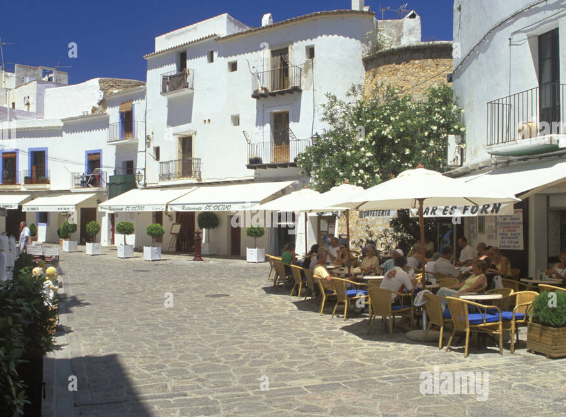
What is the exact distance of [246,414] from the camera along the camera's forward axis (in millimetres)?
4791

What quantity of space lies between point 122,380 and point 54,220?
3322cm

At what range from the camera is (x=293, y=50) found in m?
25.8

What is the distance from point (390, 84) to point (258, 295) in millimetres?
12717

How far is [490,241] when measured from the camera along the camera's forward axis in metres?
12.8

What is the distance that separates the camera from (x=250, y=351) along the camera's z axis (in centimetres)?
728

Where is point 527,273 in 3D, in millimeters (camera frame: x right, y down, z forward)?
(4982, 1340, 11435)

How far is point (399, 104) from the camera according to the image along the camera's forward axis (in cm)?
1790

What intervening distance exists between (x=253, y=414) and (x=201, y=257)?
19770 mm

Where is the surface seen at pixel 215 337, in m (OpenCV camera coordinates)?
(-1.01, 1.92, 8.18)

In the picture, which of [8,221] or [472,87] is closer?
[472,87]

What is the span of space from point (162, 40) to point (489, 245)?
24.1 meters

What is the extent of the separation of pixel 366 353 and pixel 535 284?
3510mm

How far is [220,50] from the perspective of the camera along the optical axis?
2827 centimetres

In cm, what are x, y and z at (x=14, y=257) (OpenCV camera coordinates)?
(-623, 114, 1264)

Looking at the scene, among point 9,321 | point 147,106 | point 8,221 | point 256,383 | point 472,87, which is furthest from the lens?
point 147,106

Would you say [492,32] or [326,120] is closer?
[492,32]

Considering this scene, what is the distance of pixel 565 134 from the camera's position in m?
9.80

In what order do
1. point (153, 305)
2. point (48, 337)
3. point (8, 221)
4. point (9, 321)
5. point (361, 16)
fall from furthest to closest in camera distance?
point (361, 16), point (8, 221), point (153, 305), point (48, 337), point (9, 321)

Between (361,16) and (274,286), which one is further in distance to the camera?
(361,16)

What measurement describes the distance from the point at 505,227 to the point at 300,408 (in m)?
8.66

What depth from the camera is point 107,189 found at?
1308 inches

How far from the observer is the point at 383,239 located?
21508mm
